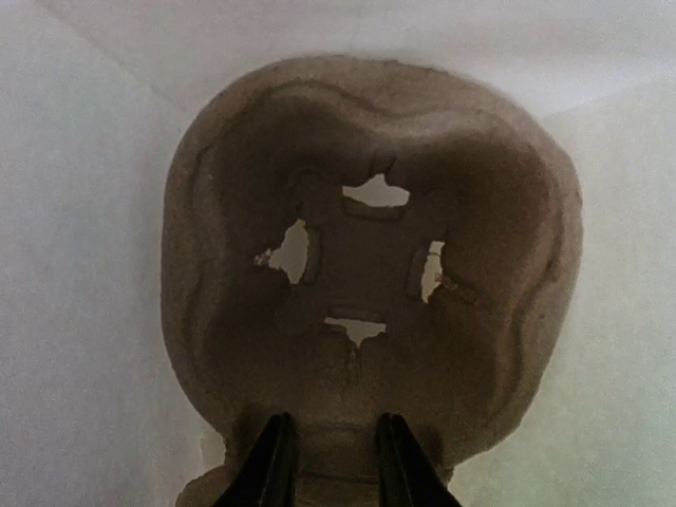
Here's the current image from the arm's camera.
Query: Checking: how far is pixel (412, 249) from my camera right now? Roughly is fine. Say it as you would aloud.
Result: Twelve centimetres.
Query: Which one is farther, camera-wise: pixel (276, 462) or pixel (533, 332)?
Result: Pixel (533, 332).
Query: Distance of pixel (467, 375) from camera < 4.3 centimetres?
Result: No.
Query: please estimate depth for pixel (369, 304)
Roughly is fine. Say it as you would aloud.
Result: Thirteen centimetres.
Query: Could you estimate how far pixel (410, 297) is from the camera? Roughly is fine. Say it as you would aloud.
Result: Twelve centimetres.
Query: What's the z-distance of pixel (400, 255) from the camera? Roughly is fine. Say it as you would aloud.
Result: Twelve centimetres.
